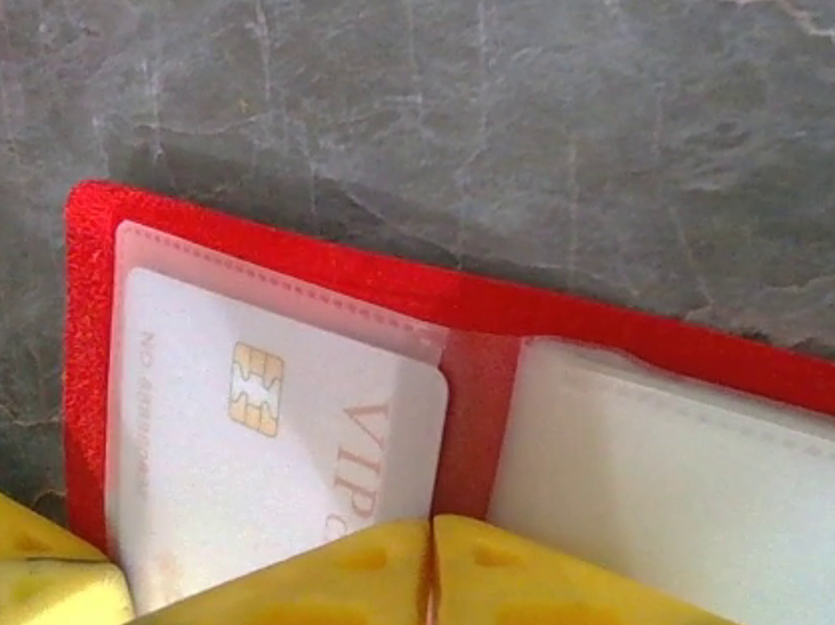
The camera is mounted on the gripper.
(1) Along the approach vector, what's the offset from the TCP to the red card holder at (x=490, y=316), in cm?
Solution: 1.1 cm
